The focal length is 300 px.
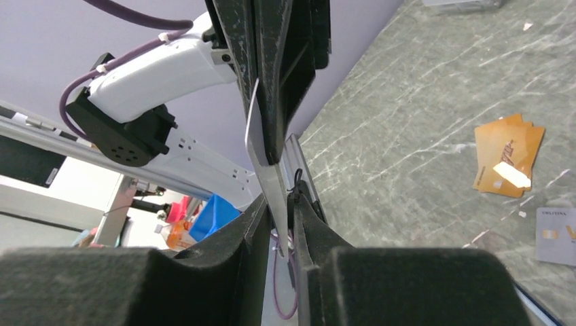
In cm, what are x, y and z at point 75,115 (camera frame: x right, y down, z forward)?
(-25.6, -5.4, 34.2)

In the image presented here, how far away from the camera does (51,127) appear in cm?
69.3

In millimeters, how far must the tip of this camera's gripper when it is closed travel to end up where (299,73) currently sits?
80

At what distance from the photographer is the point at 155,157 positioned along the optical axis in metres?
0.421

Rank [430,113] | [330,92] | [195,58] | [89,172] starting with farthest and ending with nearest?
1. [89,172]
2. [330,92]
3. [430,113]
4. [195,58]

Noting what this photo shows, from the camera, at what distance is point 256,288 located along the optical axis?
0.089 metres

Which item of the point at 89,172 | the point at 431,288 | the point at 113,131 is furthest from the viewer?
the point at 89,172

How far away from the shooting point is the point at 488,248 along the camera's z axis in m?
0.330

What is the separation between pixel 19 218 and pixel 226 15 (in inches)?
154.31

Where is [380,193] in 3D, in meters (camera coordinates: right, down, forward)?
(0.146, 0.054, 0.496)

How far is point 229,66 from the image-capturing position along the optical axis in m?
0.289

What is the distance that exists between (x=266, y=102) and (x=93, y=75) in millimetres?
328

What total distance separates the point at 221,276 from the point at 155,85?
323 millimetres

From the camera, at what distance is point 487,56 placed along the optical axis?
0.425m

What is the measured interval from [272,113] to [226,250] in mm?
75

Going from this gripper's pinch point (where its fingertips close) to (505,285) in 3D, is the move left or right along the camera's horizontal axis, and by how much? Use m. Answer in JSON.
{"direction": "right", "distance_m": 0.028}

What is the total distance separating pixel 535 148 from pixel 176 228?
3.232 ft

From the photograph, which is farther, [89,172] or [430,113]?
[89,172]

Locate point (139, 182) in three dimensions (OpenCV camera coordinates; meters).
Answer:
(-0.546, 0.074, 1.041)

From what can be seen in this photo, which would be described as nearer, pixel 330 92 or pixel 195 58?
pixel 195 58

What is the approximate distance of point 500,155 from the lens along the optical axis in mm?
354

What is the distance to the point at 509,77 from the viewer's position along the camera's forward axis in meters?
0.386

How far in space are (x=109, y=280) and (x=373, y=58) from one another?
71.8 cm

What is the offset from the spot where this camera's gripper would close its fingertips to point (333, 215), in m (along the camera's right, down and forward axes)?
(0.085, 0.086, 0.425)

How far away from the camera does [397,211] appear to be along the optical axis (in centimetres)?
45.3

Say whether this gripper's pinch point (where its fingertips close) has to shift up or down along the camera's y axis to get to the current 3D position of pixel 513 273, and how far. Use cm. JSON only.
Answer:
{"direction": "down", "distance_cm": 9.7}

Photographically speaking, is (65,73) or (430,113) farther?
(65,73)
